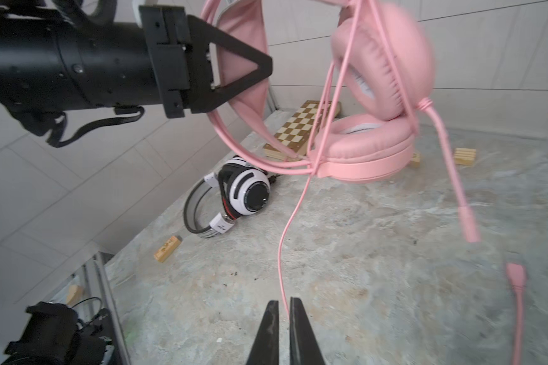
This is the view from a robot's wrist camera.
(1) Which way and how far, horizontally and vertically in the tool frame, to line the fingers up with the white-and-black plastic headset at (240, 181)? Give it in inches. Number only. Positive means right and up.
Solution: (-3, -4)
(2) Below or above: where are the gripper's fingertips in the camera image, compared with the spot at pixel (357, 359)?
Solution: above
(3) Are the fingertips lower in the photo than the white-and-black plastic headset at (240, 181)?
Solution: yes
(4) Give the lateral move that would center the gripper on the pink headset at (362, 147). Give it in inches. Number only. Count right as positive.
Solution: 3
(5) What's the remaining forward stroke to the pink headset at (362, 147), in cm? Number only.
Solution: 12
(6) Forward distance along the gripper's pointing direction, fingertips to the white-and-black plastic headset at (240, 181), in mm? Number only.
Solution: 338
